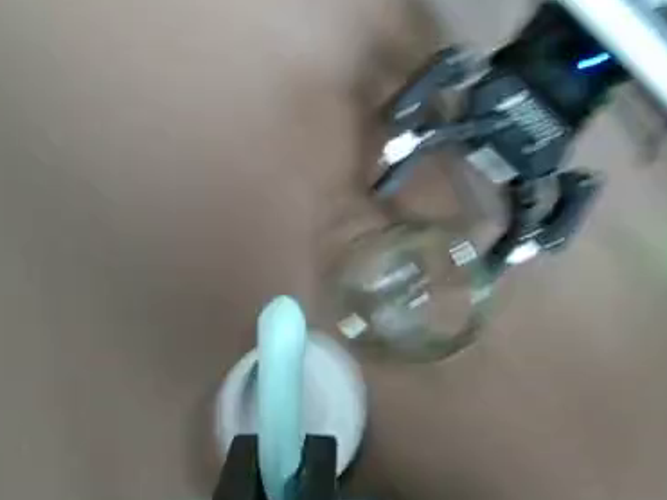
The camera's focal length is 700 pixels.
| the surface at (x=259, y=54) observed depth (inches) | 17 |
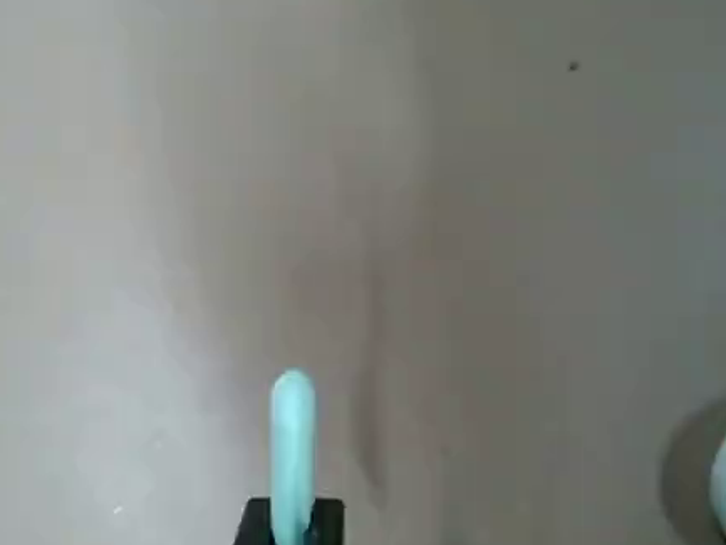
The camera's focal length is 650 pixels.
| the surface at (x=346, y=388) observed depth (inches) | 11 |
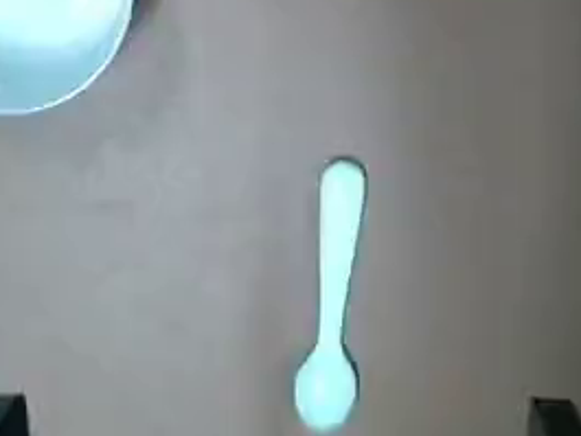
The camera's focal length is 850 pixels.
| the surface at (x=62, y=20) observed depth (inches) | 16 |
